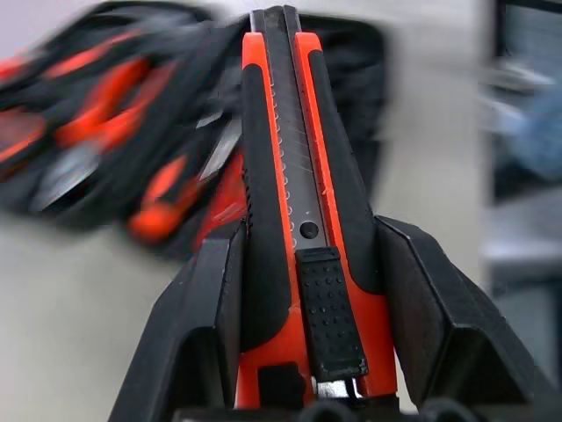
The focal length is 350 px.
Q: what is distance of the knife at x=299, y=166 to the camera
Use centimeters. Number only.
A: 10.3
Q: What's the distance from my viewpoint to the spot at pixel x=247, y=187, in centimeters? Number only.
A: 9.7
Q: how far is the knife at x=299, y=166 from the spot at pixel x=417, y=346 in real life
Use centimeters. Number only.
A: 5.8
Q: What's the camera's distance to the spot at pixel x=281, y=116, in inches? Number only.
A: 4.4
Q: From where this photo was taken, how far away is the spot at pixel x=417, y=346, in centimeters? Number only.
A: 6.5
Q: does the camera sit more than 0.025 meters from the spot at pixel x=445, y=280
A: yes
